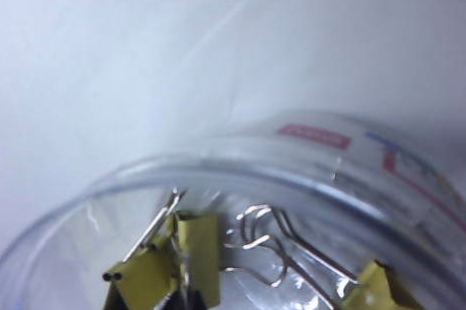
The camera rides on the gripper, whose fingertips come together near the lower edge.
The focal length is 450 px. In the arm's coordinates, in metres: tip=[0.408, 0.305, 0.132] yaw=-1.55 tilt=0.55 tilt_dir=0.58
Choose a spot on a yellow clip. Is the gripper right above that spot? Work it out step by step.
Yellow clip: pixel (141, 281)
Spot straight below the gripper: (244, 239)
Offset right in the picture ≈ -0.023 m
Offset up in the picture ≈ -0.009 m
Picture right, in the arm's axes = (cos(yaw), sin(yaw)) = (cos(-1.55), sin(-1.55)) = (0.021, -1.000)
Picture up, in the arm's axes = (-sin(yaw), cos(yaw)) = (1.000, 0.021)
Move = offset right × picture right + offset up × picture up = -0.023 × (0.021, -1.000) + (-0.009) × (1.000, 0.021) = (-0.009, 0.023) m
Target = tip + move = (0.408, 0.305) + (-0.009, 0.023) = (0.399, 0.328) m
Distance to move = √((-0.009)² + 0.023²) = 0.025 m
Lined up (within 0.02 m)? 0.025 ≥ 0.02, so no
